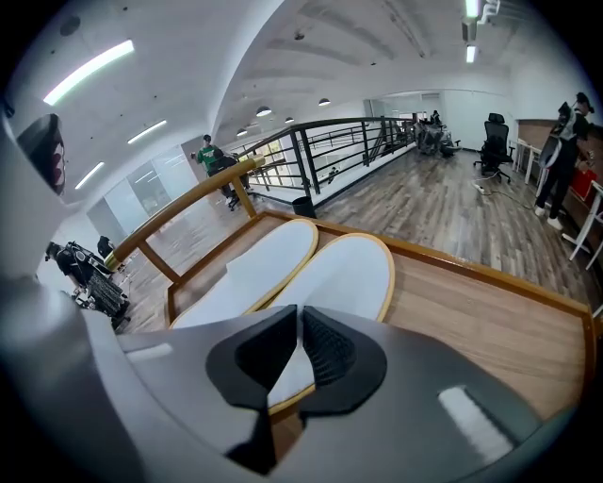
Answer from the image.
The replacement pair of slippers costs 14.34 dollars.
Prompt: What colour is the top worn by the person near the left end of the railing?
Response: The person's top is green.

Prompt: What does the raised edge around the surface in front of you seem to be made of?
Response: Brown wood

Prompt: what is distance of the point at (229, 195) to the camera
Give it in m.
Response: 2.68 m

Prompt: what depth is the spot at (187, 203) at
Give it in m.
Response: 0.23 m

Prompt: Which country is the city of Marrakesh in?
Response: Marrakesh is in Morocco.

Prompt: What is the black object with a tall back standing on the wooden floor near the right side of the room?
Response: It is an office chair.

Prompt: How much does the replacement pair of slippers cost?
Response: 14.34 dollars

